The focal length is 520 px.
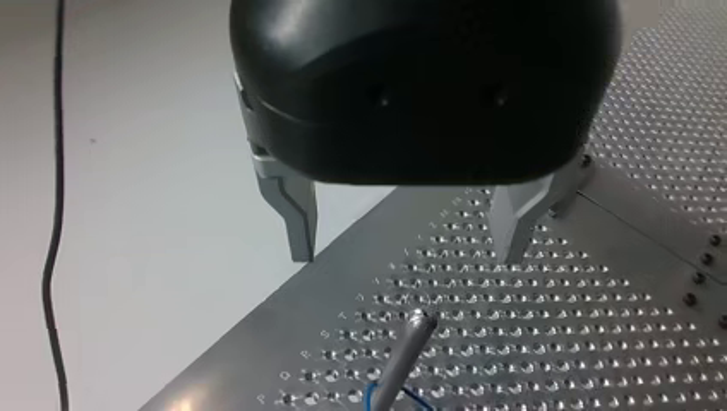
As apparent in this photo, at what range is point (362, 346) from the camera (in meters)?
0.36

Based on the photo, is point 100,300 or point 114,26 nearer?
point 100,300

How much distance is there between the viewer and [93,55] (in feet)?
1.66

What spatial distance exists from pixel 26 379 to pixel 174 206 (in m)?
0.15

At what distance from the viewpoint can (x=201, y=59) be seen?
534 millimetres

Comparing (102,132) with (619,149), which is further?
(619,149)

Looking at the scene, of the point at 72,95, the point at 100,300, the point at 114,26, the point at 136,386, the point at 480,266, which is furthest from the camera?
the point at 114,26

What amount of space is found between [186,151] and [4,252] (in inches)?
6.09

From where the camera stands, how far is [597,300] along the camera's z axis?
42.6cm

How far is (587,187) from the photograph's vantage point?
50.9cm

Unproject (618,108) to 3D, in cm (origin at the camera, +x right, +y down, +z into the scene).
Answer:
(28.8, -13.1, 60.5)

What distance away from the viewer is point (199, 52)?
540mm

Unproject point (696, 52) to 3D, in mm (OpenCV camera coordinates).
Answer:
(460, -238, 732)

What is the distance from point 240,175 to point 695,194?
0.45 m

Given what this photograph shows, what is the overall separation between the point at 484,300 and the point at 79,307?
28.7 cm

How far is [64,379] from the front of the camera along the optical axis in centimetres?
31.8

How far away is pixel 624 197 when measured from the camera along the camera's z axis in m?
0.51
